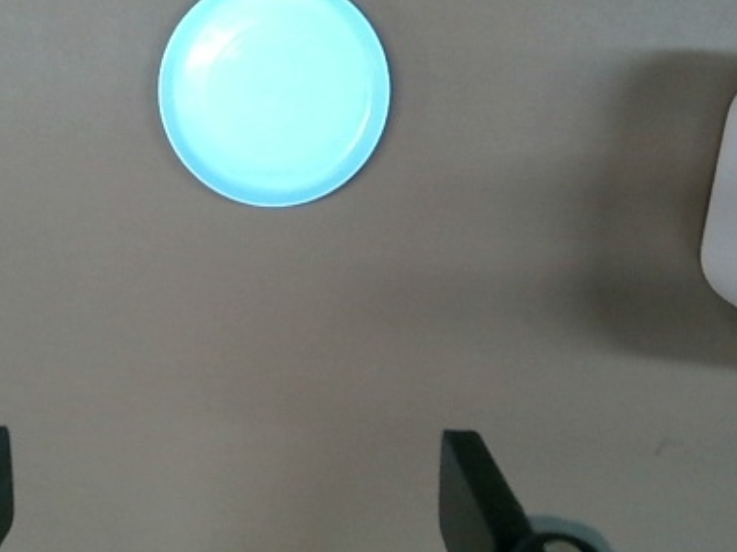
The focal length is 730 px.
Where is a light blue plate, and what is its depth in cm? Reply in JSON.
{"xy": [275, 79], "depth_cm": 59.3}
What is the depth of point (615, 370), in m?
0.619
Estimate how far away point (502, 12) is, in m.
0.584
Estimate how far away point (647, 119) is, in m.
0.589
